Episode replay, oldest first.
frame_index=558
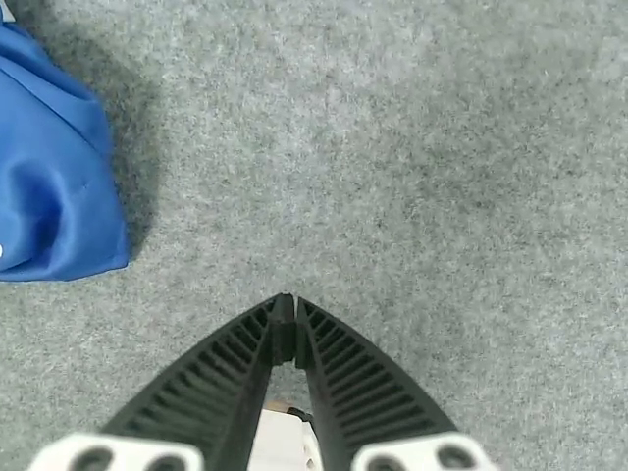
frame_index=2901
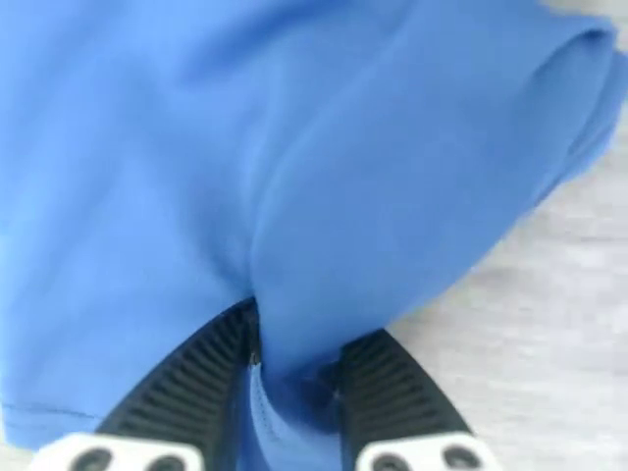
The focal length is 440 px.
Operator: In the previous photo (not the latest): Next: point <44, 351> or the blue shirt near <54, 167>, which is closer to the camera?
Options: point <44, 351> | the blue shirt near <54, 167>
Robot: the blue shirt near <54, 167>
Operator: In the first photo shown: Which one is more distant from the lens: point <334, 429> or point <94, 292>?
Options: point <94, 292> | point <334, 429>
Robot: point <94, 292>
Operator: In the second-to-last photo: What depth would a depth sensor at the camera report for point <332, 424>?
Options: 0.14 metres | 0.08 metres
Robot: 0.08 metres
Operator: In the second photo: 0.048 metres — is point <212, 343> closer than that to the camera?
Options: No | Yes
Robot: No
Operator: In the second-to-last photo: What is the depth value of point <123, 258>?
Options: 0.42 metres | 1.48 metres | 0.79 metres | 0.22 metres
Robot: 0.22 metres
